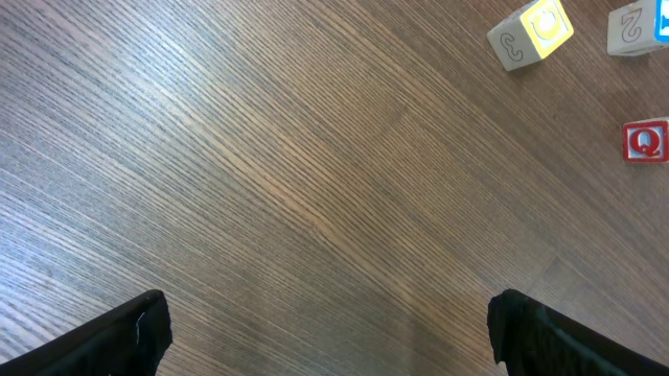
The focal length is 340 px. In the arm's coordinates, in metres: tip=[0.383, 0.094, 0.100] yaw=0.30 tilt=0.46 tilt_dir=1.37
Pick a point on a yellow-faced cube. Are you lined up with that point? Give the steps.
Yellow-faced cube: at (531, 33)
Where the gripper would land: (290, 233)
Error right in the image ≈ 0.140 m
Error up in the image ≈ 0.122 m
Image right, in the arm's axes = (cos(yaw), sin(yaw)) = (cos(0.30), sin(0.30)) = (0.955, 0.296)
Image up, in the arm's axes = (-sin(yaw), cos(yaw)) = (-0.296, 0.955)
Move = error right × image right + error up × image up = 0.140 × (0.955, 0.296) + 0.122 × (-0.296, 0.955) = (0.098, 0.158) m
New position = tip + move = (0.383, 0.094) + (0.098, 0.158) = (0.481, 0.252) m
Length of the move = √(0.098² + 0.158²) = 0.186 m
Lined up (within 0.02 m)? 0.186 ≥ 0.02, so no
